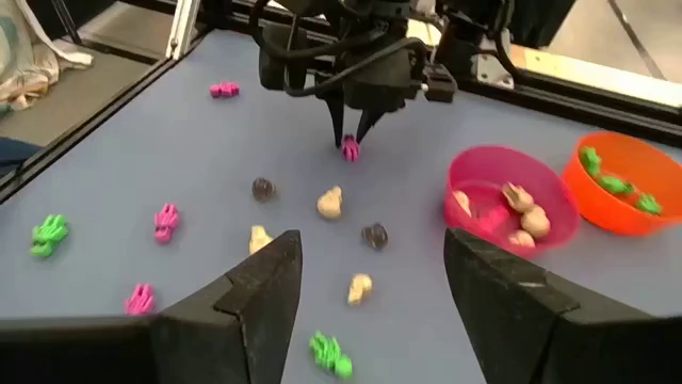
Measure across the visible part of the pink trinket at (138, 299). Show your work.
Actual size ≈ 1.8 cm
Endpoints: (127, 299), (153, 299)
Size in pixels = 153 - 127 = 26 px
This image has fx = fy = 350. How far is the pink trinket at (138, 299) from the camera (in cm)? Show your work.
Depth = focal length * actual size / size in pixels = 350 * 1.8 / 26 = 24.2 cm
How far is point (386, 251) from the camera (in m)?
0.31
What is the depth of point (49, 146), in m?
0.34
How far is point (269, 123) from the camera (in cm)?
40.2
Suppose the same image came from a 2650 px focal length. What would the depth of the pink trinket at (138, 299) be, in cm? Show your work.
Depth = focal length * actual size / size in pixels = 2650 * 1.8 / 26 = 183.5 cm
